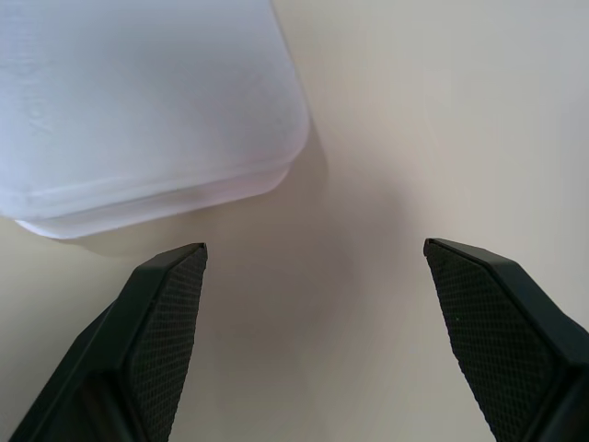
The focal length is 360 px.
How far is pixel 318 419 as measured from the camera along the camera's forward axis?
9.1 cm

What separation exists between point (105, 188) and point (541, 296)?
10.5 centimetres

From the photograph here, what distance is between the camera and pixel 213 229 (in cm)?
11.1

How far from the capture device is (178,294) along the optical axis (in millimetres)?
76

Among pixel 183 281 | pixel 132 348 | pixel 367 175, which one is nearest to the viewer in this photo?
pixel 132 348

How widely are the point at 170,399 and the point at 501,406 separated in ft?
0.209

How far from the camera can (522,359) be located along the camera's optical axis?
0.062 metres

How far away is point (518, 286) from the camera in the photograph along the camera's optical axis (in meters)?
0.068

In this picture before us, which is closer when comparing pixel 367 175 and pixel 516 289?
pixel 516 289

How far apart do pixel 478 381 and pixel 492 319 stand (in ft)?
0.053

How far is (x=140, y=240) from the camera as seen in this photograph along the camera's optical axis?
0.103m

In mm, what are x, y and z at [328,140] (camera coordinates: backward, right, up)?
(-135, 14, 30)

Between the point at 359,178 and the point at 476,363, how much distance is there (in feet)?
0.251

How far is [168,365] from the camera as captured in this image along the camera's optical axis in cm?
6.9

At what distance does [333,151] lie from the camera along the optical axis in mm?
135

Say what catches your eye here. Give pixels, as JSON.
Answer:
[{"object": "box", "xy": [138, 101]}]

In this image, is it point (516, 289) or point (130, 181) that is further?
point (130, 181)

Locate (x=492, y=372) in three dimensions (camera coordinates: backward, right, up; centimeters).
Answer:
(-7.1, 4.0, -3.0)
